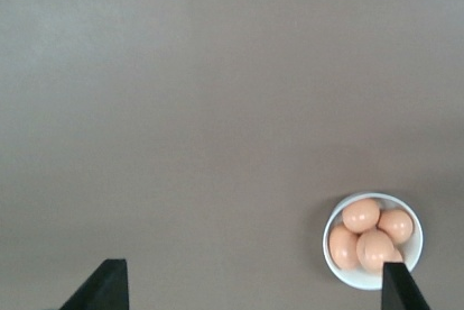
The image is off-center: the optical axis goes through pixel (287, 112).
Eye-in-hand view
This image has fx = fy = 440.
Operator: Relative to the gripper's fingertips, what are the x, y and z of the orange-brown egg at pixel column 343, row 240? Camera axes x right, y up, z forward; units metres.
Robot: 0.077, -0.091, 0.346
